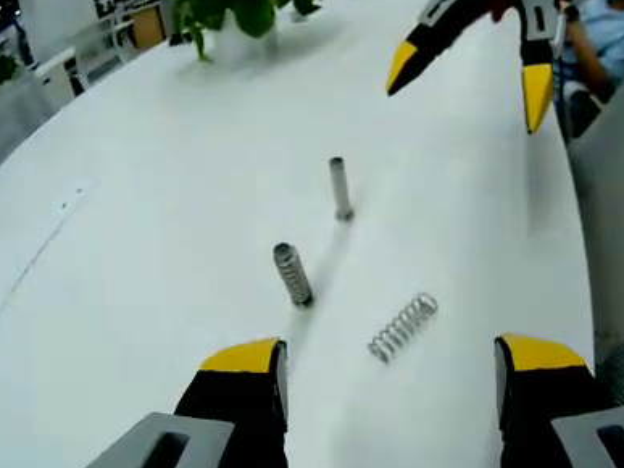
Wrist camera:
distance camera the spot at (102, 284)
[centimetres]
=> The camera is 29.3 cm from the spot at (102, 284).
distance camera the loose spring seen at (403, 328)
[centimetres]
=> The camera is 21.4 cm from the loose spring seen at (403, 328).
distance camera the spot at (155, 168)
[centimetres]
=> The camera is 41.2 cm from the spot at (155, 168).
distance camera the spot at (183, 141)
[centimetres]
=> The camera is 44.8 cm from the spot at (183, 141).
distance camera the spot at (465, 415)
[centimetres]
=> The camera is 16.7 cm from the spot at (465, 415).
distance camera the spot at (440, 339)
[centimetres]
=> The camera is 20.4 cm from the spot at (440, 339).
